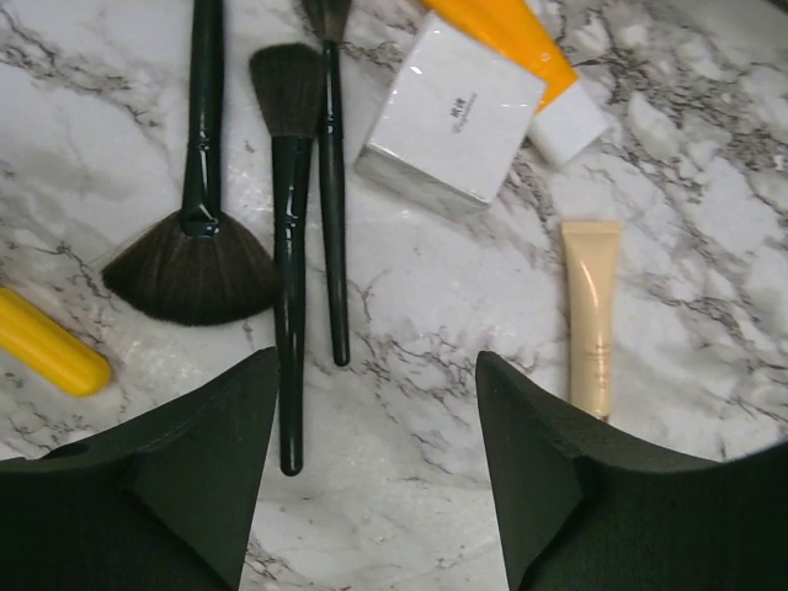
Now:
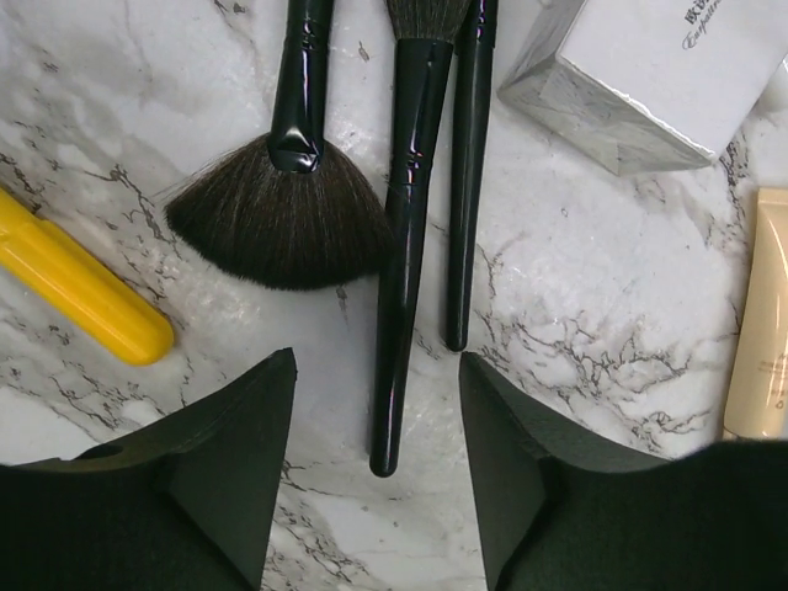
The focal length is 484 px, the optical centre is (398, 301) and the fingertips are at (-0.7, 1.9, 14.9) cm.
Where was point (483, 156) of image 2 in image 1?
[344, 215]
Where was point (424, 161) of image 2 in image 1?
[299, 222]
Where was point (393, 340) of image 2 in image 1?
[289, 361]
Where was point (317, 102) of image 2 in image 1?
[214, 185]
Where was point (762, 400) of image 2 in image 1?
[591, 383]
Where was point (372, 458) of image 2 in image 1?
[282, 463]
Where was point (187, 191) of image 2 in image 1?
[118, 257]
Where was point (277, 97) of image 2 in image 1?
[185, 184]
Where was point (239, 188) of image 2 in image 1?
[158, 252]
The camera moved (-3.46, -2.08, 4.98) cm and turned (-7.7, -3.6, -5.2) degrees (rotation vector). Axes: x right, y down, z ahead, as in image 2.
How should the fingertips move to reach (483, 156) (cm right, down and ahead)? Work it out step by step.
Match in image 1: (344, 215)
Lens distortion: small
Corrected for the turn = (344, 215) rotated by (7.7, 3.6, 5.2) degrees = (385, 143)
Parallax in x = 385 - 483 = -98 px
Pixels from centre = 385 - 398 = -13 px
Depth = (focal length × move right - pixels from centre × move ahead) / parallax = (484 × (-3.46) - (-13) × 4.98) / (-98) = (-1674.64 - (-64.74)) / (-98) = -1609.9 / (-98) = 16.4 cm
Right of the camera = (x - centre x) × depth / focal length = (483 - 398) × 16.4 / 484 = 2.9 cm
Down from the camera = (y - centre y) × depth / focal length = (156 - 301) × 16.4 / 484 = -4.9 cm
Offset = (right, down, depth) - fingertips = (2.9, -4.9, 16.4) - (-0.7, 1.9, 14.9) = (3.6, -6.8, 1.5) cm
Would the fingertips close on that exact spot? no
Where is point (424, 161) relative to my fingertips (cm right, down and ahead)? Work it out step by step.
Match in image 1: (299, 222)
Lens distortion: small
Corrected for the turn = (299, 222) rotated by (7.7, 3.6, 5.2) degrees = (338, 147)
Parallax in x = 338 - 424 = -86 px
Pixels from centre = 338 - 398 = -60 px
Depth = (focal length × move right - pixels from centre × move ahead) / parallax = (484 × (-3.46) - (-60) × 4.98) / (-86) = (-1674.64 - (-298.8)) / (-86) = -1375.84 / (-86) = 16.0 cm
Right of the camera = (x - centre x) × depth / focal length = (424 - 398) × 16.0 / 484 = 0.9 cm
Down from the camera = (y - centre y) × depth / focal length = (161 - 301) × 16.0 / 484 = -4.6 cm
Offset = (right, down, depth) - fingertips = (0.9, -4.6, 16.0) - (-0.7, 1.9, 14.9) = (1.6, -6.5, 1.1) cm
Would the fingertips close on that exact spot? no
